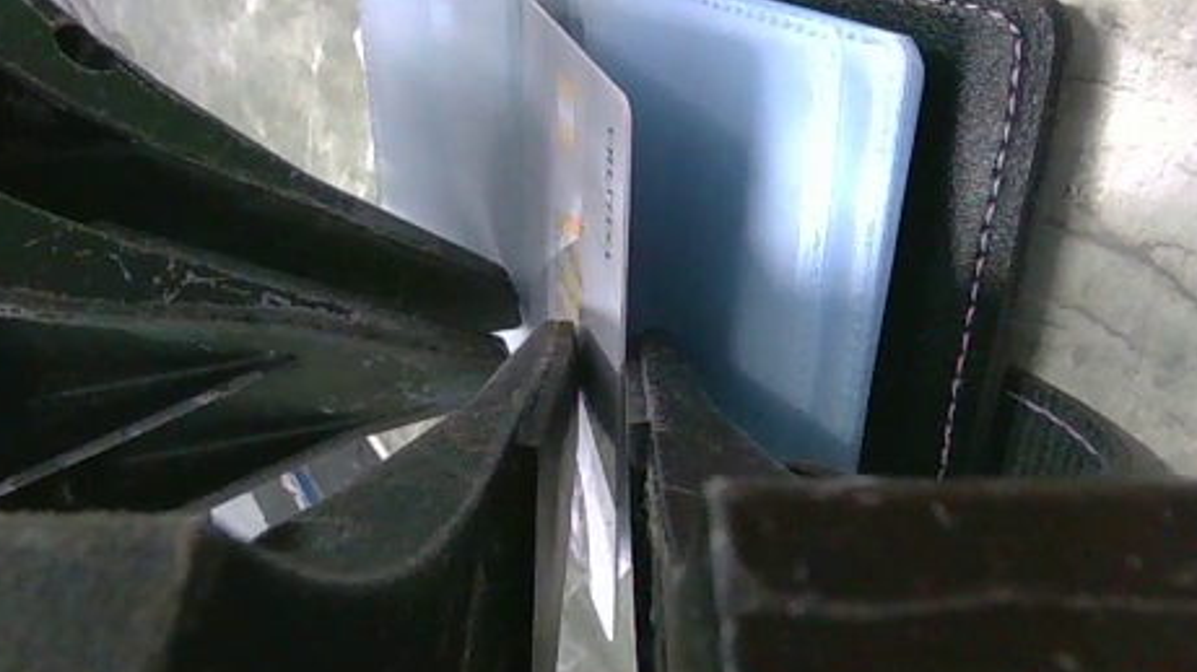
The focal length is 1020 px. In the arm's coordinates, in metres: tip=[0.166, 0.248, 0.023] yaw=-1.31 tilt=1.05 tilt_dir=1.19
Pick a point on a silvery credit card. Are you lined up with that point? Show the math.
Silvery credit card: at (580, 146)
Going straight down, the gripper lands at: (621, 333)
Gap right in the image ≈ -0.008 m
Gap up in the image ≈ 0.027 m
Image right, in the arm's axes = (cos(yaw), sin(yaw)) = (cos(-1.31), sin(-1.31)) = (0.258, -0.966)
Image up, in the arm's axes = (-sin(yaw), cos(yaw)) = (0.966, 0.258)
Move = gap right × image right + gap up × image up = -0.008 × (0.258, -0.966) + 0.027 × (0.966, 0.258) = (0.024, 0.015) m
Target = tip + move = (0.166, 0.248) + (0.024, 0.015) = (0.190, 0.263) m
Distance to move = √(0.024² + 0.015²) = 0.028 m
Lined up (within 0.02 m)? 0.028 ≥ 0.02, so no
